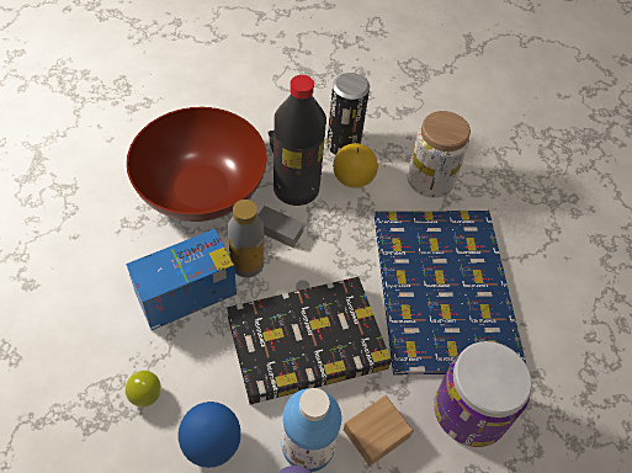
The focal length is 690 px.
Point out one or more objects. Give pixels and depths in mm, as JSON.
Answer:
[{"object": "ball", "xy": [143, 388], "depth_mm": 806}, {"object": "book", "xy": [441, 287], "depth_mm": 941}, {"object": "jar", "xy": [439, 154], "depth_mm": 952}]

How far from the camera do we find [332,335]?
0.875 metres

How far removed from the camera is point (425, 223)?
998mm

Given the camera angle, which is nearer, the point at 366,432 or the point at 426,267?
the point at 366,432

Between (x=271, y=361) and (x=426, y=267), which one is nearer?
(x=271, y=361)

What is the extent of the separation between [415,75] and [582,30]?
342 mm

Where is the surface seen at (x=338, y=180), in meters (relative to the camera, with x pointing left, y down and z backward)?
(-0.033, -0.085, -1.046)

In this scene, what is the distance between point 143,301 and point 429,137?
1.430 feet

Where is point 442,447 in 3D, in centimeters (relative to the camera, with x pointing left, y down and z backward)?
(-14.8, 24.7, -83.3)

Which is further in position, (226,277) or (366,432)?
(226,277)

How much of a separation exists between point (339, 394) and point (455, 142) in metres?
0.368

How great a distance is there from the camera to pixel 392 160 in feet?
3.523

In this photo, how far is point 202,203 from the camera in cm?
100.3

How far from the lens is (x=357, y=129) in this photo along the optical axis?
3.357 feet

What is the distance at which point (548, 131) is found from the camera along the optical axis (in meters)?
1.126

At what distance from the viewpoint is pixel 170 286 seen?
841 millimetres

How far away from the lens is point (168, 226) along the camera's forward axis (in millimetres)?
983

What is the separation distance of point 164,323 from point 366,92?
0.420 m
